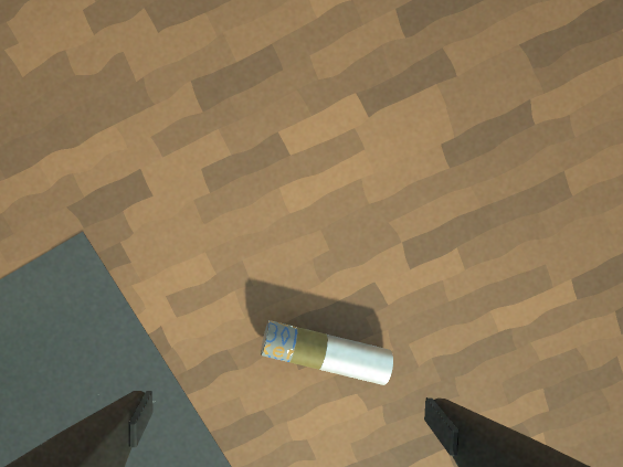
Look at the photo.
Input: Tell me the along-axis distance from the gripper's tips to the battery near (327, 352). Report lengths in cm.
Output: Approx. 9.7 cm.
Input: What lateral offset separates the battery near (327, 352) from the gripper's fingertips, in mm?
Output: 26 mm right or so.
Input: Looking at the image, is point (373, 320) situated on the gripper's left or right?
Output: Right for point (373, 320).
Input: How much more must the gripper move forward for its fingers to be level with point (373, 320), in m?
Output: 0.114 m more.
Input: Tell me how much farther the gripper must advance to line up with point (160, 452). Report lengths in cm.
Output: Point (160, 452): 12.0 cm.
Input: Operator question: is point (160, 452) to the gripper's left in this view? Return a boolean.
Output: True
